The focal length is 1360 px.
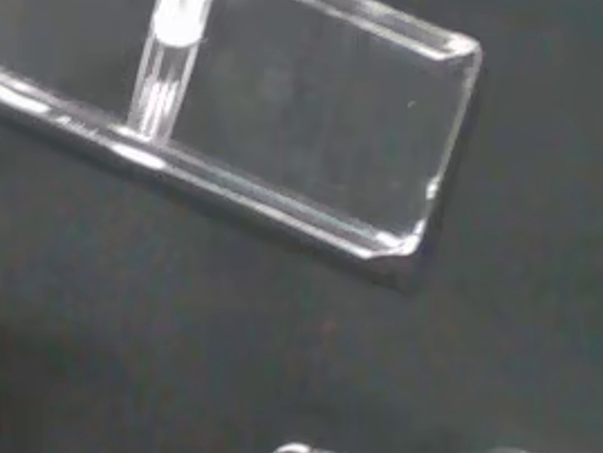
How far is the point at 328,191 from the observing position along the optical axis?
0.440m

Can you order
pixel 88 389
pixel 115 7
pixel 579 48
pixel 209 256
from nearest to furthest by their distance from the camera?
pixel 88 389 → pixel 209 256 → pixel 115 7 → pixel 579 48

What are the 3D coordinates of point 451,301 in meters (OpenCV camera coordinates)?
(0.046, 0.023, 0.431)

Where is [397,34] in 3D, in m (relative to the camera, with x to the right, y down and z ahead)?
(0.034, -0.068, 0.484)

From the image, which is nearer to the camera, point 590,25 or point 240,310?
point 240,310

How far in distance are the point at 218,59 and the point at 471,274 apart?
11.0 centimetres

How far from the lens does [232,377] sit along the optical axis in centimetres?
39.7

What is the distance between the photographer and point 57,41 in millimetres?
444

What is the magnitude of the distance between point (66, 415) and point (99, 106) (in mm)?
107

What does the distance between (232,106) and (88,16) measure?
58 millimetres

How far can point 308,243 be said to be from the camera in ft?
1.404

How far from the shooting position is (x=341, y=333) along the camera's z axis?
414 millimetres

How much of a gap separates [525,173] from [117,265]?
0.477ft

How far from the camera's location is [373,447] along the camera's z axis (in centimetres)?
39.7

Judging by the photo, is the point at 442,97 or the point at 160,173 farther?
the point at 442,97

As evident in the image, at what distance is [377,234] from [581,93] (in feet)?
0.346

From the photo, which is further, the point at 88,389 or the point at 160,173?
the point at 160,173

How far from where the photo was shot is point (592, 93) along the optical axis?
49.3 cm

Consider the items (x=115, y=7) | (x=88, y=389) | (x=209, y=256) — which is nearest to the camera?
(x=88, y=389)

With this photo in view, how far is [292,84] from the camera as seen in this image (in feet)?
1.509

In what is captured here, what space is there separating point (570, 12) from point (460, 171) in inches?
3.70

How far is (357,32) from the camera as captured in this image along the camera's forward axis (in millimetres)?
480

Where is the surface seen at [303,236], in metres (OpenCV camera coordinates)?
(0.001, 0.003, 0.429)
